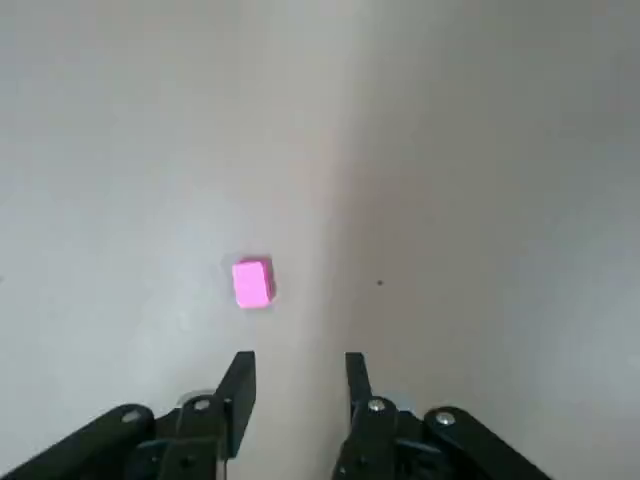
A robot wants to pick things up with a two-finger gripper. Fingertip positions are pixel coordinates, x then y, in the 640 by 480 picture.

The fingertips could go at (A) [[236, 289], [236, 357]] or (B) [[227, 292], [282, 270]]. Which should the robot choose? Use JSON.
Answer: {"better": "B", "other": "finger_hits_object"}

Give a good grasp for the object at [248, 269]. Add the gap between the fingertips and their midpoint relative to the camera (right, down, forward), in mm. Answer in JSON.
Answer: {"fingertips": [[224, 282], [284, 279]], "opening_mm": 47, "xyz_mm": [-51, 27, 293]}

